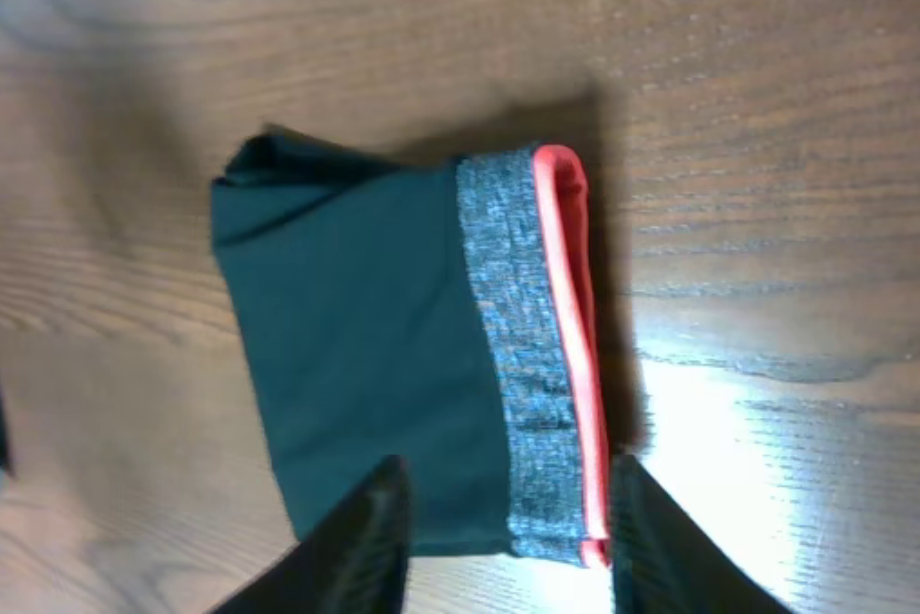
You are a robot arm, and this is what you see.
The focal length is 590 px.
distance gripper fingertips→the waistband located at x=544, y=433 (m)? 0.160
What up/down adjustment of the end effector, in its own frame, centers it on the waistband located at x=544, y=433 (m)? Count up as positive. -0.091
